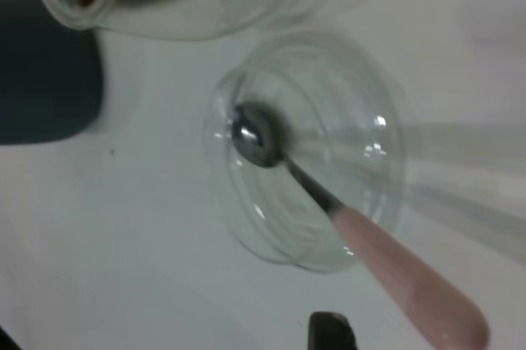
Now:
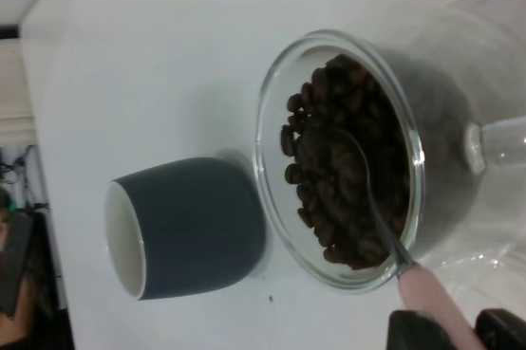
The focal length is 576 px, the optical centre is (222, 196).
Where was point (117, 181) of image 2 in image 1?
out of view
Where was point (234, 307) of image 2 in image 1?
[84, 175]
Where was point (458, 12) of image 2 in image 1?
out of view
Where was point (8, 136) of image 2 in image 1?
out of view
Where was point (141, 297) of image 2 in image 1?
out of view
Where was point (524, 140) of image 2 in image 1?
out of view
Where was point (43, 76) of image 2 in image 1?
out of view
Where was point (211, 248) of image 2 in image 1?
[33, 87]
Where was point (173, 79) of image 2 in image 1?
out of view
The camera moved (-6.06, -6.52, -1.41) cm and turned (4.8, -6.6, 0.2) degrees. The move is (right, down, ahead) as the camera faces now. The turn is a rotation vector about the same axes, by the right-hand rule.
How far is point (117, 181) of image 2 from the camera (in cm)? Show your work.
Same point in image 1: out of view, so can't triangulate
Estimated depth ≈ 36.0 cm
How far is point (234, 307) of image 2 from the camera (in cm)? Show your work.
Same point in image 1: (84, 175)
Lens distortion: small
Corrected for the turn = (84, 175) rotated by (-4.8, 6.6, -0.2) degrees = (153, 224)
Disparity in y = 224 - 307 = -83 px
Pixels from centre = 224 - 196 = 28 px
Depth = (focal length * move down - pixels from centre * move ahead) / disparity = (576 * (-6.52) - 28 * (-1.41)) / (-83) = (-3755.52 - (-39.48)) / (-83) = -3716.04 / (-83) = 44.8 cm
